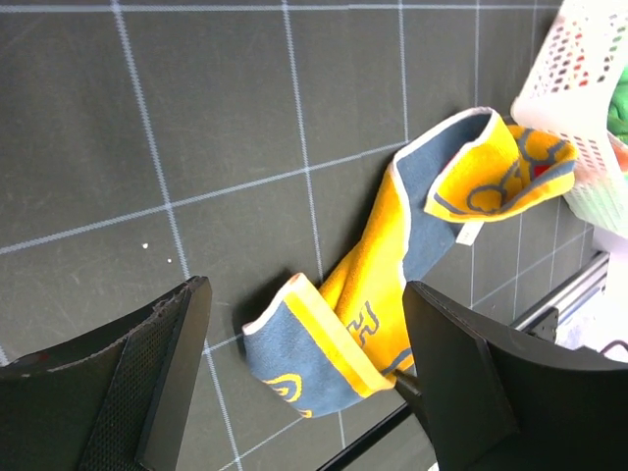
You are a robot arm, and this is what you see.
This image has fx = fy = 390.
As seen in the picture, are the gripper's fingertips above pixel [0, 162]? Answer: no
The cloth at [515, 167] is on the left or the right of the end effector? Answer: right
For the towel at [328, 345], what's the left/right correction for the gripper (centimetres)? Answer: right by 1.4 cm
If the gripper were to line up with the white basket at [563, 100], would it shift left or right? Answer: right
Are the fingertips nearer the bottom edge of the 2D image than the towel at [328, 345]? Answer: no
